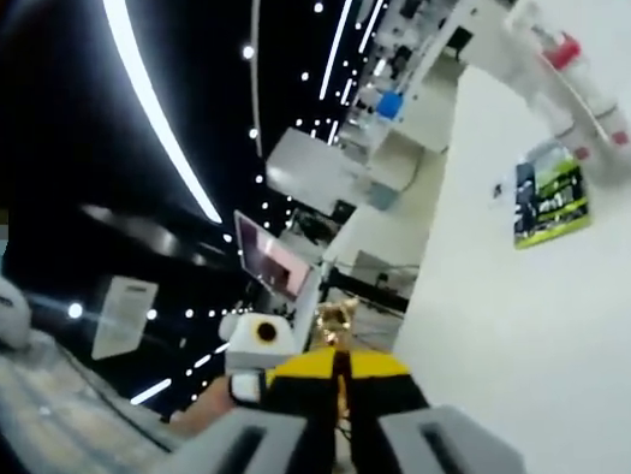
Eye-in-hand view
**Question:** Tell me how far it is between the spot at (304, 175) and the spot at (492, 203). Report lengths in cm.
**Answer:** They're about 441.4 centimetres apart.

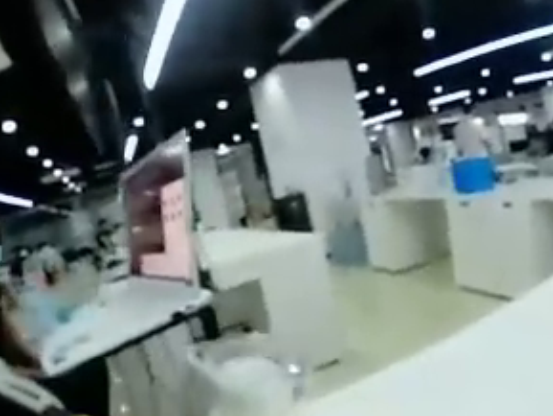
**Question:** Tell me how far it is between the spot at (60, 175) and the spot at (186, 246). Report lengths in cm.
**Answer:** They're about 500.3 centimetres apart.

